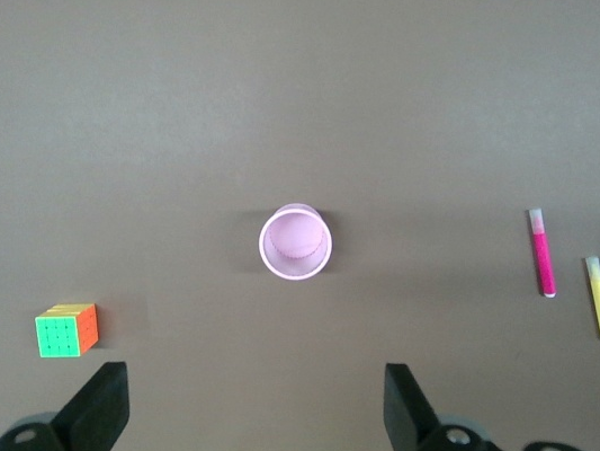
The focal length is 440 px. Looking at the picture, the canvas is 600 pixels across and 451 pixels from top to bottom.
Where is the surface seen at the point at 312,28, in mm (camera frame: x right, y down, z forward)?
(17, -270, 599)

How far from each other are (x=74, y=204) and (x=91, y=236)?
0.173ft

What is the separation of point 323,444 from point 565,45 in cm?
67.8

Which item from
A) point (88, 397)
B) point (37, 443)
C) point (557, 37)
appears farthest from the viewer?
point (557, 37)

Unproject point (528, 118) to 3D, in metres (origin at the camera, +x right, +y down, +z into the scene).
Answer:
(0.317, -0.148, 0.616)

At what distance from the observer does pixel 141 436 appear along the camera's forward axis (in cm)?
68.8

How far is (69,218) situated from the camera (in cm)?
63.8

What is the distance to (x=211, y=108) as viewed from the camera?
2.017ft

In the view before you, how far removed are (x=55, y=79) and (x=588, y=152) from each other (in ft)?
2.50

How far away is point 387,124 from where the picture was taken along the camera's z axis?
61.7 centimetres

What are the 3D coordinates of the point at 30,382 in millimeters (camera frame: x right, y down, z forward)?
(-431, 252, 676)

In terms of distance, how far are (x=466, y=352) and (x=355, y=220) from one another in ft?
0.87

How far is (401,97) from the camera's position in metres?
0.61

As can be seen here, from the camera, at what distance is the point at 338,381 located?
0.67m

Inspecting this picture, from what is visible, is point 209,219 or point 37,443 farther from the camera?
point 209,219

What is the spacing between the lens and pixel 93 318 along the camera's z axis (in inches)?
25.67

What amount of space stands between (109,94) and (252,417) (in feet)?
1.75

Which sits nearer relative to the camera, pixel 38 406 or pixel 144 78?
pixel 144 78

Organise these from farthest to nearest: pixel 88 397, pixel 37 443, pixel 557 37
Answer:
pixel 557 37 > pixel 88 397 > pixel 37 443

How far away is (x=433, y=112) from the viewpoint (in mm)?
615

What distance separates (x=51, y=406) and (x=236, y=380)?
307 mm

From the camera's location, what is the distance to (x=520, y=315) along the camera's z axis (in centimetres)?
65.7

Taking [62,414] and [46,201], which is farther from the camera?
[46,201]
